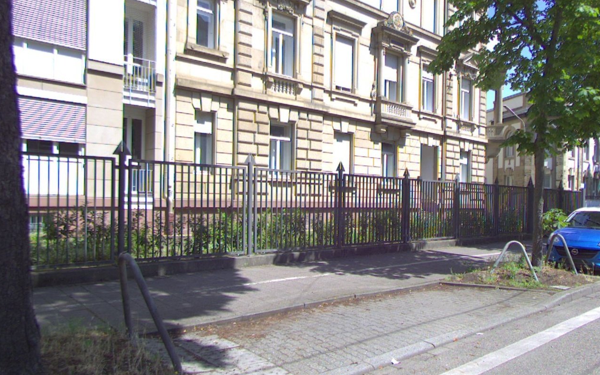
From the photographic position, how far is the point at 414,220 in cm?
1362

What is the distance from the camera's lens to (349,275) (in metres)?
8.64

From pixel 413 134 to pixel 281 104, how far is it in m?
8.13

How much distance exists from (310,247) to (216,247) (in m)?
2.15

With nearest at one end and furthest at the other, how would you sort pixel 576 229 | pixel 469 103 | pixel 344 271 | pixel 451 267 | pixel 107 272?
pixel 107 272 < pixel 344 271 < pixel 451 267 < pixel 576 229 < pixel 469 103

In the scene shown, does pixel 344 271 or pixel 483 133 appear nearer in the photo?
pixel 344 271

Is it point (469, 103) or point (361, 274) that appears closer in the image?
point (361, 274)

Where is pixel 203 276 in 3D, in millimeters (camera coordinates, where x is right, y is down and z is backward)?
(-1653, 1472, -8182)

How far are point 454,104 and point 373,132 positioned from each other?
658 cm

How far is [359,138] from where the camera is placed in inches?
790

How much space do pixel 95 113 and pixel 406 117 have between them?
13.3m

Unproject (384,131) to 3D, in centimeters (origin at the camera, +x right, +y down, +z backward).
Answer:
(380, -244, -2106)

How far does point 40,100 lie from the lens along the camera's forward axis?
1261 centimetres

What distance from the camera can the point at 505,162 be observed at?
37.5 m

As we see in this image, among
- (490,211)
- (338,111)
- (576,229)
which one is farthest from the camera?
(338,111)

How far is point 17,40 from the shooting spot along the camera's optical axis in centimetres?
332

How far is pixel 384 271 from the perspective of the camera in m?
9.18

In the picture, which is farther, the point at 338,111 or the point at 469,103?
the point at 469,103

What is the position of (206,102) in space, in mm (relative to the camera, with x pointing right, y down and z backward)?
(-3000, -2649, -15552)

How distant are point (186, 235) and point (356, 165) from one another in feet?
37.8

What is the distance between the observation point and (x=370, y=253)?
1167cm

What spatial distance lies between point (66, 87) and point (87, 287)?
7737 millimetres

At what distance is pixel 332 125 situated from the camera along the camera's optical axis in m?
19.1
